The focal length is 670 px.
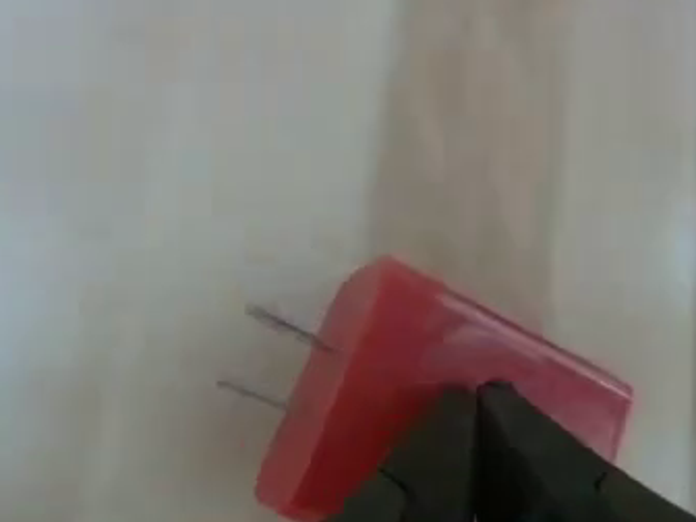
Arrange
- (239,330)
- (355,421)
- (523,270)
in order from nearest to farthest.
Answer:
(355,421), (239,330), (523,270)

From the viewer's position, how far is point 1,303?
0.391ft

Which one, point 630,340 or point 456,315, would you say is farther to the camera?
point 630,340

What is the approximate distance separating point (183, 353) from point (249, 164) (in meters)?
0.039

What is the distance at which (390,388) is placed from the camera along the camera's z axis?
110mm

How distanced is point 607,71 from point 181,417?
0.428 feet

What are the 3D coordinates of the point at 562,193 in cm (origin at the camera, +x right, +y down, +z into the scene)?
(5.1, -1.6, 15.7)

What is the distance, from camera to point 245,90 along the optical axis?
0.137 m

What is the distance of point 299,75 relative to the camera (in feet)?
0.464

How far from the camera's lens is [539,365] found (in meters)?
0.116

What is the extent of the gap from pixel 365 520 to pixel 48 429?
77mm

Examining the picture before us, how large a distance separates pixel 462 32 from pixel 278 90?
0.047m

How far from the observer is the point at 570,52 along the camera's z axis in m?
0.164

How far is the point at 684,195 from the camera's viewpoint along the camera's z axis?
0.169m

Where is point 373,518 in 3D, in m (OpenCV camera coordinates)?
(0.002, 0.024, 0.062)

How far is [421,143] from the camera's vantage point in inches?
5.81

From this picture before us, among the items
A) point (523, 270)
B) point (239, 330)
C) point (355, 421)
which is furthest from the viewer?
point (523, 270)

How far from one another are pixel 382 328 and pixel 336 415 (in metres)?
0.016

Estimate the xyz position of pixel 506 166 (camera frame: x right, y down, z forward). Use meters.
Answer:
(0.037, -0.022, 0.154)

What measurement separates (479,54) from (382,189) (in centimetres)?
4.2

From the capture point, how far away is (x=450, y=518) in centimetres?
6.1
